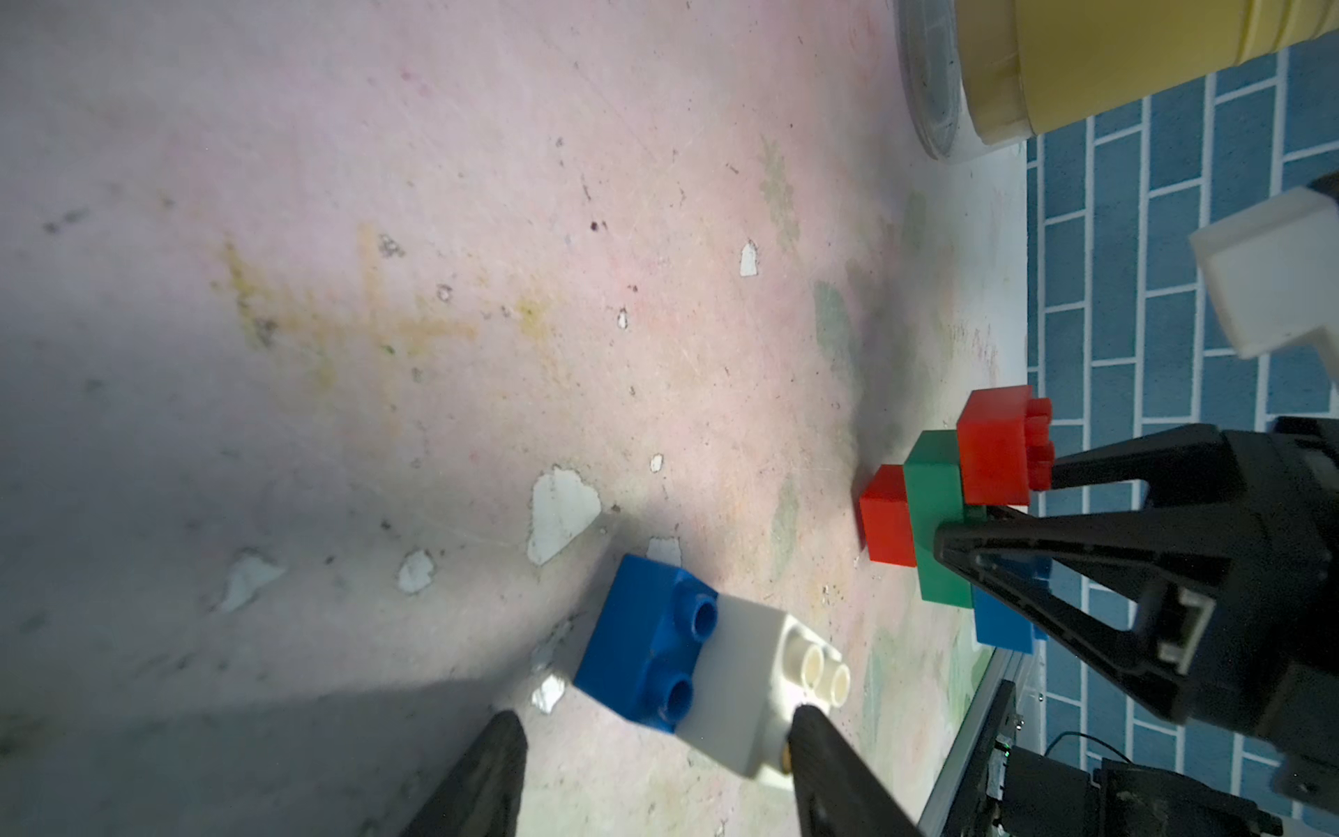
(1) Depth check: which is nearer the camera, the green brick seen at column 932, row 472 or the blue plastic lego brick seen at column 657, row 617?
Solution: blue plastic lego brick
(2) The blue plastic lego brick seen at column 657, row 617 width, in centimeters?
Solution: 2.3
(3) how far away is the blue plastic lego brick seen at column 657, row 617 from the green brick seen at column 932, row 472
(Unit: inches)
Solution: 5.3
